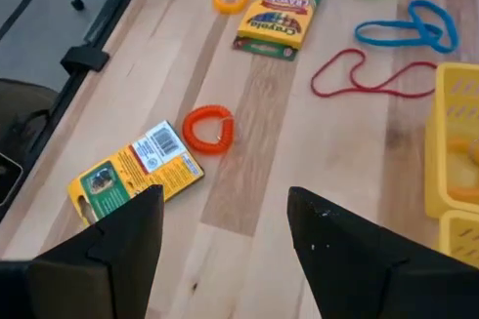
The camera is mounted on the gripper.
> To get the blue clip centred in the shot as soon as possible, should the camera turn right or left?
Right
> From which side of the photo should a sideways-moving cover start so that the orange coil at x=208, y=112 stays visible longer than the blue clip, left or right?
Right
